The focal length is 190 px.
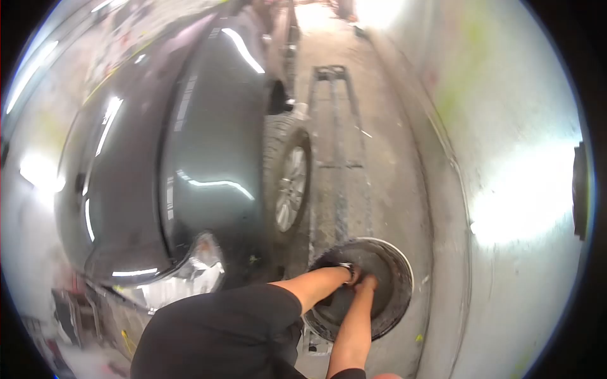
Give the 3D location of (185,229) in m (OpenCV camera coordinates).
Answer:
(-0.211, 0.076, 0.348)

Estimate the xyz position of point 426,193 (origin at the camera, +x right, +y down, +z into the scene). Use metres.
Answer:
(0.938, 0.012, 1.093)

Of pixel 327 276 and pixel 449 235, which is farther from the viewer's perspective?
pixel 449 235

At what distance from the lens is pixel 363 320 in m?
0.36

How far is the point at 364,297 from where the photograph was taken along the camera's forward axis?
0.44 m

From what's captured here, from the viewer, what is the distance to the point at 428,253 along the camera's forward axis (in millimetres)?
975

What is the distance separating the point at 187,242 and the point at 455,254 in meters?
1.14

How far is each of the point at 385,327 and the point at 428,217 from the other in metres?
0.98

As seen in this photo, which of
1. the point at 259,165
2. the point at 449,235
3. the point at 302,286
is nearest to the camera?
the point at 302,286

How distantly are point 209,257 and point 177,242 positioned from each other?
0.499ft

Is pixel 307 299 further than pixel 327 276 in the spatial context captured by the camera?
No

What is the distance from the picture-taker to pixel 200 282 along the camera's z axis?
1.630 feet

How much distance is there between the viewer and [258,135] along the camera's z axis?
1.586ft

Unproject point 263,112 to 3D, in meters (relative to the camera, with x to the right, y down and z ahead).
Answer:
(-0.072, -0.222, 0.508)

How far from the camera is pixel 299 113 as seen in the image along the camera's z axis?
1.55 meters

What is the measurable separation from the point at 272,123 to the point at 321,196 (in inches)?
28.62

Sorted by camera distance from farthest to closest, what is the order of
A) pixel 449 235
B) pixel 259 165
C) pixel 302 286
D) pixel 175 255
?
pixel 449 235 → pixel 259 165 → pixel 175 255 → pixel 302 286

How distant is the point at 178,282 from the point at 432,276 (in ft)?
4.29

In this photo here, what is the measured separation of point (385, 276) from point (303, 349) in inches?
17.46

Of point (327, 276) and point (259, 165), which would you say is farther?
point (259, 165)

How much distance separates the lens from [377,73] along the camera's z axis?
142.9 cm

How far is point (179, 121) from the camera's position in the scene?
339 millimetres

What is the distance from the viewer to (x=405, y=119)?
4.181 ft
